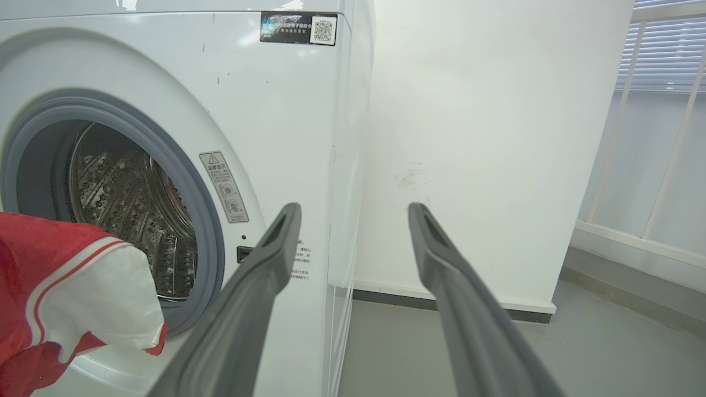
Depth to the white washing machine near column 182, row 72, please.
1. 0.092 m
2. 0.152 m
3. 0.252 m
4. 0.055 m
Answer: 3
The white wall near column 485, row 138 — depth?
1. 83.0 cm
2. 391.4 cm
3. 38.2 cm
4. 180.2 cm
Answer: 1
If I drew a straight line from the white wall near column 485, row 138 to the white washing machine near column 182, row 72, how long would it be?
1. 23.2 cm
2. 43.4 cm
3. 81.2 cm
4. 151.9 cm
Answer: 3
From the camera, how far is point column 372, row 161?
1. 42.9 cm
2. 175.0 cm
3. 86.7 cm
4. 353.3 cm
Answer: 3
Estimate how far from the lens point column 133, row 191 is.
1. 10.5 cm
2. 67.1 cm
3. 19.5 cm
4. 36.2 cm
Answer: 2
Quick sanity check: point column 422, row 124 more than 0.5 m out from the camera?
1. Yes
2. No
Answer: 1
